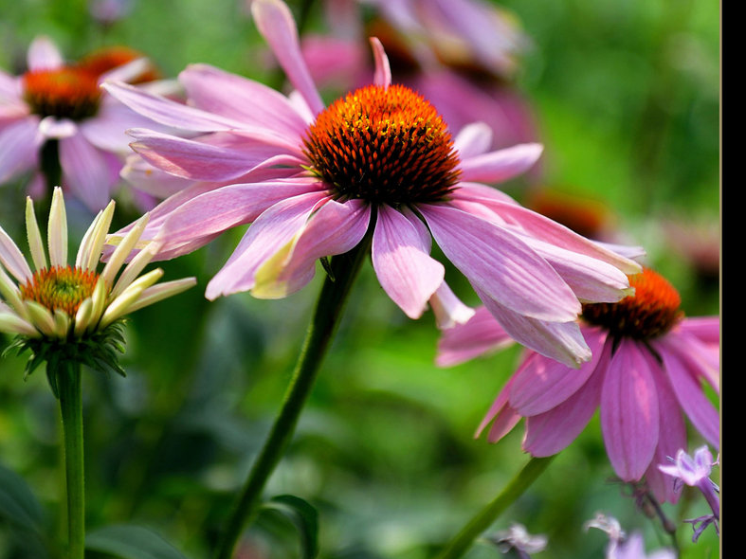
Prompt: Note to self: check how much farther the spot at pixel column 36, row 108 is from the camera than the orange-red disc floret at column 384, row 147.
Response: about 6.0cm

Prompt: How far back from the lens is the spot at pixel column 538, row 282?
Response: about 26.8cm

Prompt: How far from the camera would you say the spot at pixel column 546, row 387 is?
Response: about 28.7cm

Prompt: Estimate, in the real 3D scene, the distance from the orange-red disc floret at column 384, row 147 to the spot at pixel column 36, row 108.
Response: about 10.0cm

Prompt: The spot at pixel column 264, row 240: more than 40cm from the lens or not?
Response: no

Prompt: How far is the spot at pixel column 546, row 387 to the spot at pixel column 538, row 282?
Response: about 2.9cm

